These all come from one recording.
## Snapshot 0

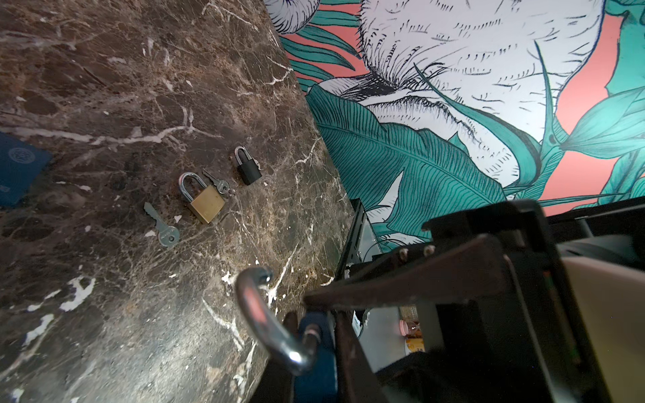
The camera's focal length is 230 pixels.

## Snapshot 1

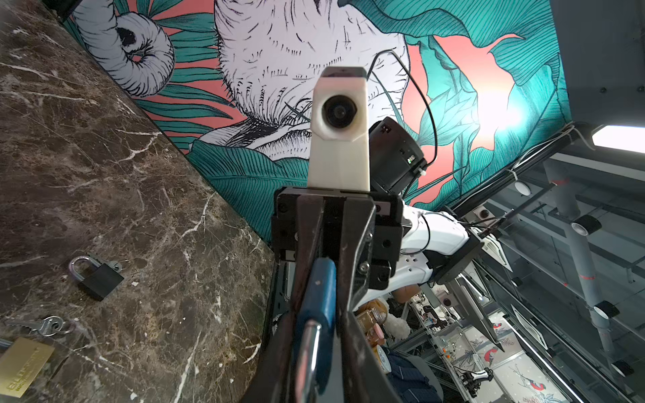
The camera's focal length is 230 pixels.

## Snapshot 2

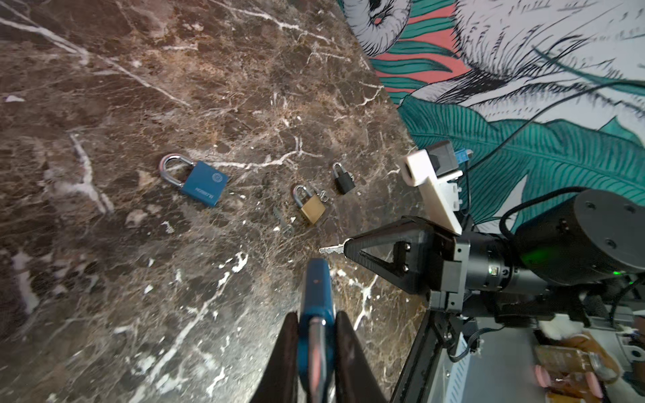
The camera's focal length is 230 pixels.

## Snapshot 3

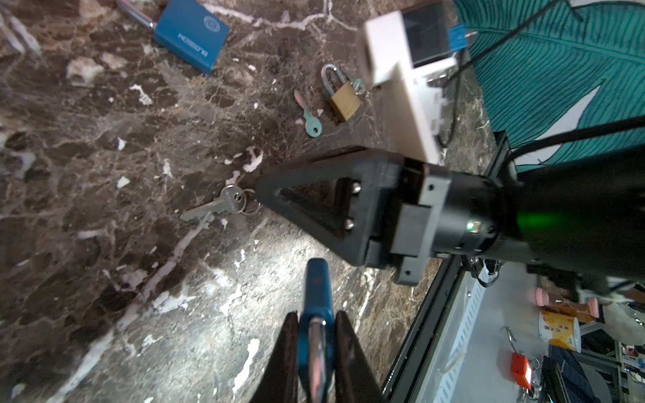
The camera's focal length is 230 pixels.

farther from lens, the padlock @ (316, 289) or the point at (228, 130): the point at (228, 130)
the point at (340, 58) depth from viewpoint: 24.5 cm
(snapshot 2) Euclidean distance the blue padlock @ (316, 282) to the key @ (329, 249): 22.6 cm
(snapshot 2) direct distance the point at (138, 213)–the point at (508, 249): 35.1 cm
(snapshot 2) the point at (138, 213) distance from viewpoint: 20.3 cm
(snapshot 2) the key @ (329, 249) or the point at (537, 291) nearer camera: the point at (537, 291)
